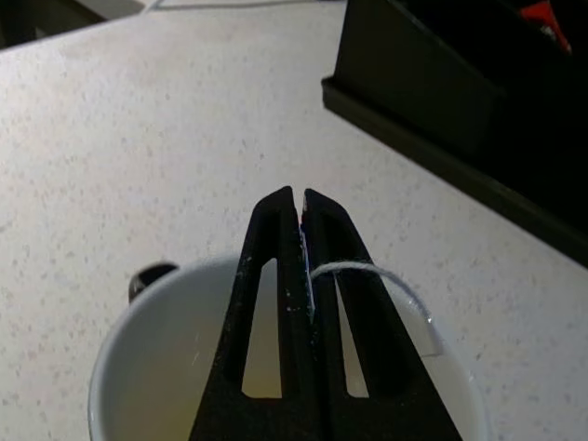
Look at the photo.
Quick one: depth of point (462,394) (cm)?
Somewhere near 14.6 centimeters.

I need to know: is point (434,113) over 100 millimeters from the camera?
yes

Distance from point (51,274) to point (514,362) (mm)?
Roughly 219 millimeters in a straight line.

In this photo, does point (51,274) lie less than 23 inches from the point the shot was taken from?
yes

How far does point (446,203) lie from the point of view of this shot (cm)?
36.2 centimeters, roughly.

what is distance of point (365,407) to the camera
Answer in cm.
Estimated at 7.8 centimeters.

